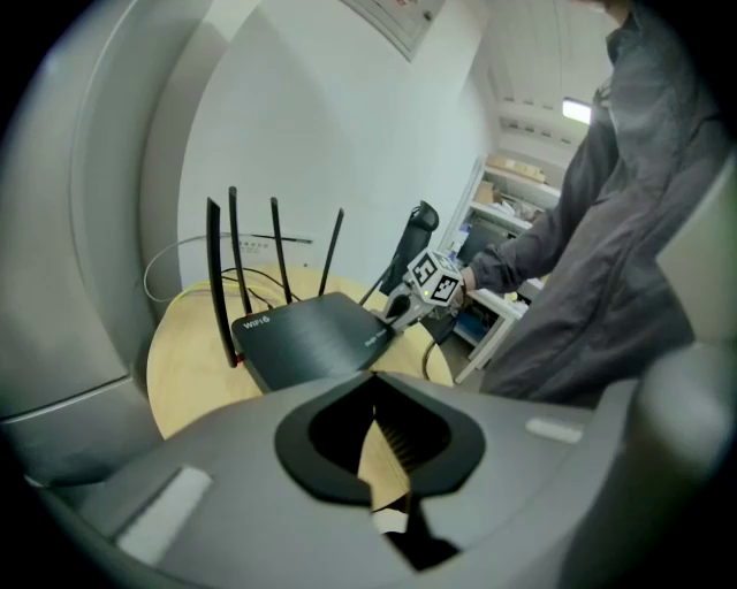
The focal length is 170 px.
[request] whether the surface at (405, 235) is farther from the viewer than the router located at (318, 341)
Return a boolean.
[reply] true
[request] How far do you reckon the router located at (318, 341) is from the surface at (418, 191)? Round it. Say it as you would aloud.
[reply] ninety-three centimetres
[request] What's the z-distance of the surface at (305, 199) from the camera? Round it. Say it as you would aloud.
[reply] forty-eight centimetres
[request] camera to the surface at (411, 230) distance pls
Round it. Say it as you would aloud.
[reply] one hundred five centimetres
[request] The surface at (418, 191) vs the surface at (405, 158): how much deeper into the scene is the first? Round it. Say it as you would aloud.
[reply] nineteen centimetres
